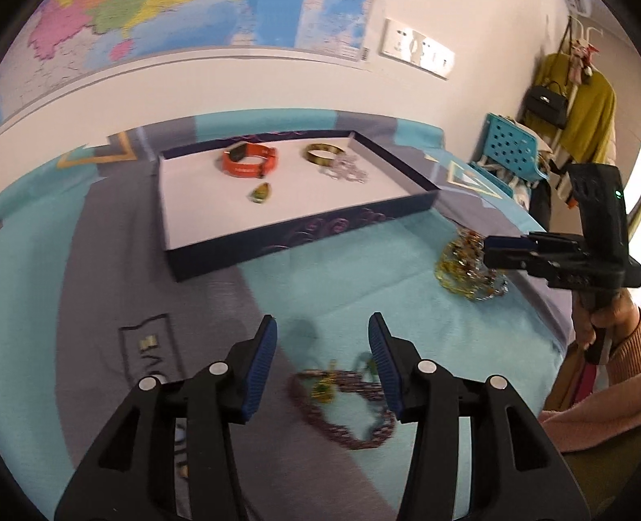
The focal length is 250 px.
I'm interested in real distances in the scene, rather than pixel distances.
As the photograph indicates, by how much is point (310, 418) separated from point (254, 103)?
421 millimetres

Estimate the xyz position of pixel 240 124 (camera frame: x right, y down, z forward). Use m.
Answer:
(-0.126, -0.212, 0.336)

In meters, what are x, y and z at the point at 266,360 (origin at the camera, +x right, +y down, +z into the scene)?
(-0.022, 0.041, 0.095)

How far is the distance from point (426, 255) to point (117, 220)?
313 millimetres

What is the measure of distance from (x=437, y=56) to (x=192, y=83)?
541mm

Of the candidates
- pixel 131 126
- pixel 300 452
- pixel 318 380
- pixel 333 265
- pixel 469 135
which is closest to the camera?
pixel 300 452

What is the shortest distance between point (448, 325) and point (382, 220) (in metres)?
0.12

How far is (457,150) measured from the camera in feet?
2.31

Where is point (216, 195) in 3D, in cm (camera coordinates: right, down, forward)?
(-10.7, -6.7, 23.5)

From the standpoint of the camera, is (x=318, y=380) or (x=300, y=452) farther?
(x=318, y=380)

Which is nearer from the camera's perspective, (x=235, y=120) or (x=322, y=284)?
(x=322, y=284)

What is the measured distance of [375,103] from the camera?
17.56 inches

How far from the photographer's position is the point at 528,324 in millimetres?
187

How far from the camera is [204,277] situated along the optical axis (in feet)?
0.55

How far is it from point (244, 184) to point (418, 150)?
0.39 meters

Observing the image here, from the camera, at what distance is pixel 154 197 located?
220 mm

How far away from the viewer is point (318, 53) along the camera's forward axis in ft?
1.04

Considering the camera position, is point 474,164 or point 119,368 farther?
point 474,164

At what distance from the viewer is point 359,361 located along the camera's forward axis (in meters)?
0.15

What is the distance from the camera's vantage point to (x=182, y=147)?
0.25 metres

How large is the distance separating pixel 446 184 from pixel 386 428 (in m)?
0.38

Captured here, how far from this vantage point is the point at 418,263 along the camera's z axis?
0.721 feet

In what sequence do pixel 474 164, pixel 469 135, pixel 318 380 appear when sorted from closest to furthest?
1. pixel 318 380
2. pixel 469 135
3. pixel 474 164
